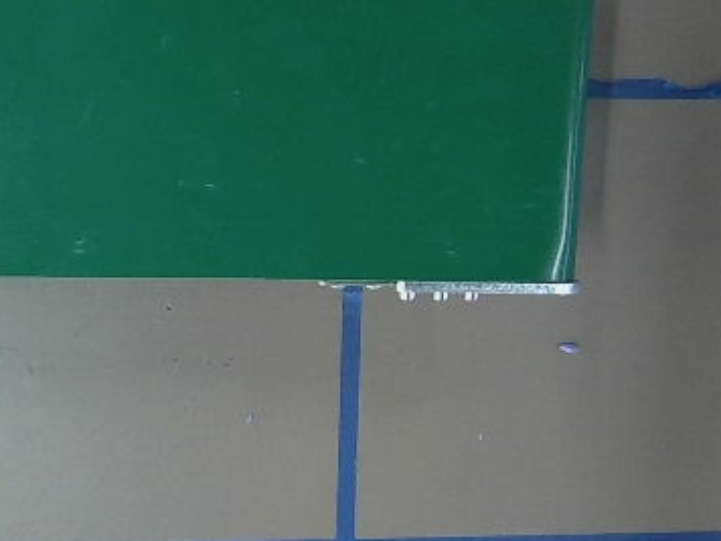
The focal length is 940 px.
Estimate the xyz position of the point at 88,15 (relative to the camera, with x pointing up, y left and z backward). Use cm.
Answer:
(10.3, 11.0, -37.2)

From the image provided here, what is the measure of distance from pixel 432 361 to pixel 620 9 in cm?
19.6

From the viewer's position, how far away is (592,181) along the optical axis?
483mm

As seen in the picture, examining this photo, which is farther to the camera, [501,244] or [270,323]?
[270,323]

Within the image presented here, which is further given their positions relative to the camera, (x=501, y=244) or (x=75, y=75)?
(x=501, y=244)

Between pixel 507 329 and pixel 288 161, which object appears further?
pixel 507 329

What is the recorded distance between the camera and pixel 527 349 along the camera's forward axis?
19.37 inches

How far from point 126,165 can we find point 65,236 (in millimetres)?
39

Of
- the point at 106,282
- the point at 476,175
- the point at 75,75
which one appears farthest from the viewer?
the point at 106,282

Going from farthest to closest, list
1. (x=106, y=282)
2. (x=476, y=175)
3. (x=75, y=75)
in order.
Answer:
(x=106, y=282), (x=476, y=175), (x=75, y=75)

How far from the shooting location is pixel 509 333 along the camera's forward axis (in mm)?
489

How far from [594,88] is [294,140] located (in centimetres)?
16.9

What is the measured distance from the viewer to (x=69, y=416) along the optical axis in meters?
0.461

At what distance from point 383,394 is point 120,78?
0.209 metres

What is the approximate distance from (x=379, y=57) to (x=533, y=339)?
178 mm

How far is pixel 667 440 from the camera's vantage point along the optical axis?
0.511 m

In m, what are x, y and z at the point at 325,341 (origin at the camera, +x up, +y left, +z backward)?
(-0.036, 0.018, -0.475)

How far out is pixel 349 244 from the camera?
0.401 meters

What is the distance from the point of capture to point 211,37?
1.249ft

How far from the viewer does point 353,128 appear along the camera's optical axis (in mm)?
395

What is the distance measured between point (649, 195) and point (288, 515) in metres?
0.247

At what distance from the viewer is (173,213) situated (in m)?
0.387

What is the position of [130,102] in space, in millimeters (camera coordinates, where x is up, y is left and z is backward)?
(69, 94, -379)
